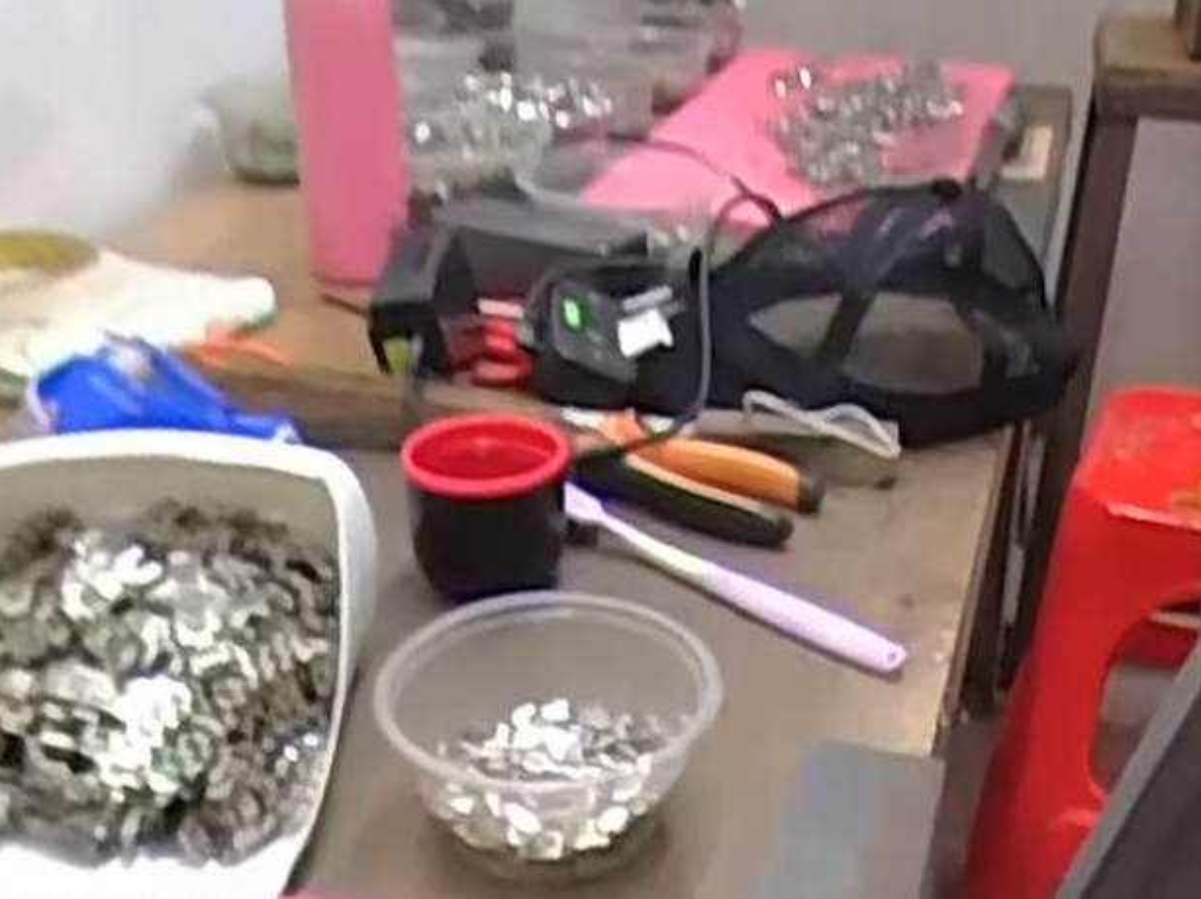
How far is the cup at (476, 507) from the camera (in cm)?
64.6
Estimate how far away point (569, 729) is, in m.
0.49
